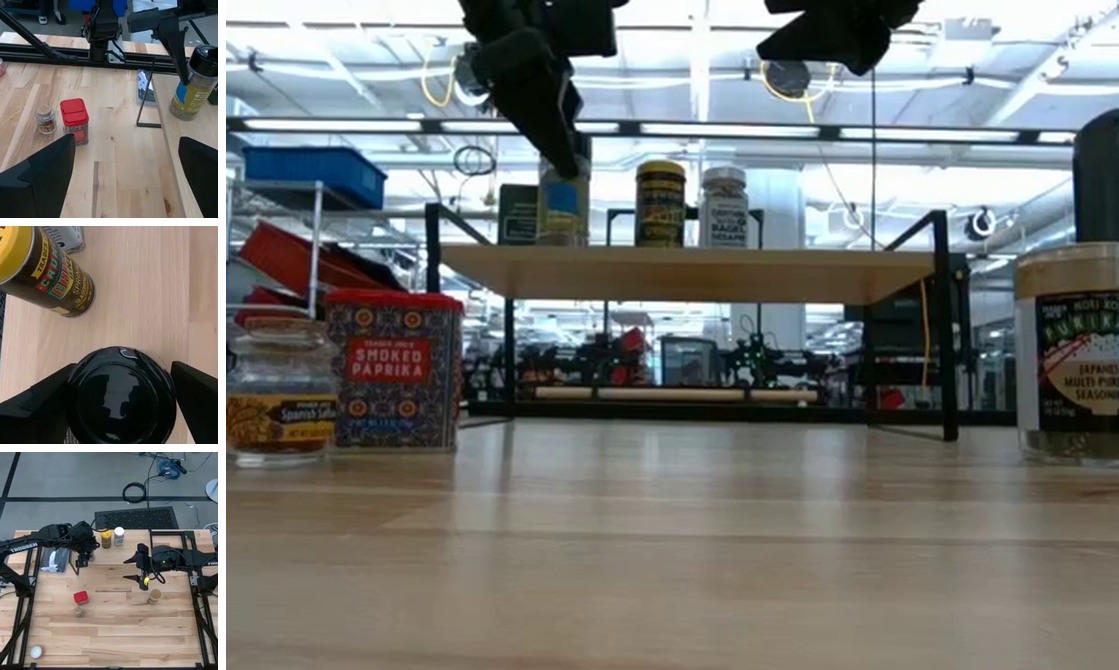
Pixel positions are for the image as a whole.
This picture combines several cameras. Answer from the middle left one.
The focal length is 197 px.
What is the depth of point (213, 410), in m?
0.07
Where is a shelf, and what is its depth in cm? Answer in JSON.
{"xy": [157, 298], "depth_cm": 17.6}
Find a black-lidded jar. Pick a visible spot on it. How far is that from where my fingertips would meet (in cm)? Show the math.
Where the fingertips would meet: at (128, 371), depth ≈ 11.0 cm
Black-lidded jar: at (120, 392), depth ≈ 7.3 cm
Forward = object depth - fingertip depth = 7.3 - 11.0 = -3.7 cm
Right of the fingertips ≈ -0.6 cm
Down from the fingertips ≈ 0.2 cm
Straight-line distance = √(forward² + right² + down²) = √((-3.7)² + (-0.6)² + 0.2²) = 3.8 cm
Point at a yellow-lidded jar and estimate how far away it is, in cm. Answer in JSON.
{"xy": [14, 259], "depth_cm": 9.8}
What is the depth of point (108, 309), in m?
0.19
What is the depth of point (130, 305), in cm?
18.3
